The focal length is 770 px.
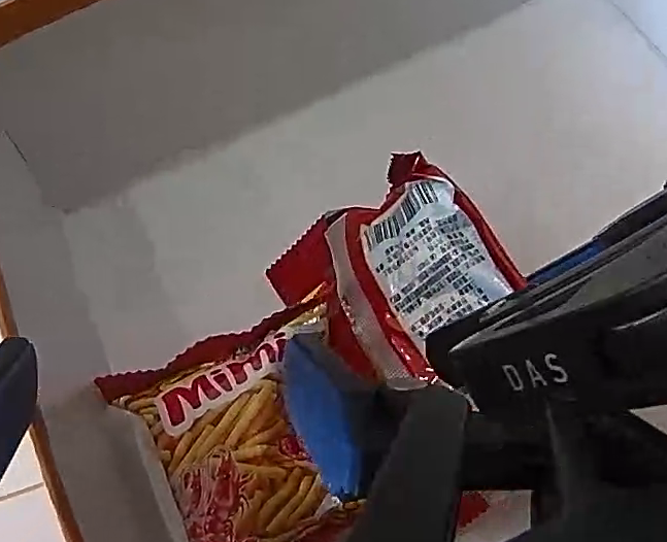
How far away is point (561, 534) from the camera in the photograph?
2.81 inches

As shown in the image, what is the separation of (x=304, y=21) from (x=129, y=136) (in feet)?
0.277

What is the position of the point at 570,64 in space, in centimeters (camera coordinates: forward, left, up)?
(33.6, -11.3, 9.1)

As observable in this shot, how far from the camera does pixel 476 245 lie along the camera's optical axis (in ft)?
0.753

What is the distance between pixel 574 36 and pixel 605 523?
1.032ft

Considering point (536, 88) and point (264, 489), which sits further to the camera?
point (536, 88)

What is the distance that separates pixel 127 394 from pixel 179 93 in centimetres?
12.1

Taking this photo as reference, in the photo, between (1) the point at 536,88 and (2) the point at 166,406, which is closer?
(2) the point at 166,406

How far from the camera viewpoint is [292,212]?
12.15 inches

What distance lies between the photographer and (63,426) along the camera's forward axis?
17.4cm

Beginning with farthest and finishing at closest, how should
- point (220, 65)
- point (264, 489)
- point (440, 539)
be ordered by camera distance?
point (220, 65), point (264, 489), point (440, 539)

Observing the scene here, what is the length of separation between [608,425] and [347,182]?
228mm

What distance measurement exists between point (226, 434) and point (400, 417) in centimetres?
12.3

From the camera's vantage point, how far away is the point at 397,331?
232mm

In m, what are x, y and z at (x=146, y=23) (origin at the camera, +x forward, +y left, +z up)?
(0.254, 0.064, 0.087)

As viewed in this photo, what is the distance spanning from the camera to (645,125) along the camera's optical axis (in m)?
0.321

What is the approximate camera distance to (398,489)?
0.267 ft

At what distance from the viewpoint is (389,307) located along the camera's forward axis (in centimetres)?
23.4

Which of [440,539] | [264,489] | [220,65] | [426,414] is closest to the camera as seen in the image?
[440,539]

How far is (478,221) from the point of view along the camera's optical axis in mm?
234

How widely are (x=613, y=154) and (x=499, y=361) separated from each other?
0.217 m

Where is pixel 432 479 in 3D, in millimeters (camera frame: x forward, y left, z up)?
(84, -12, -23)
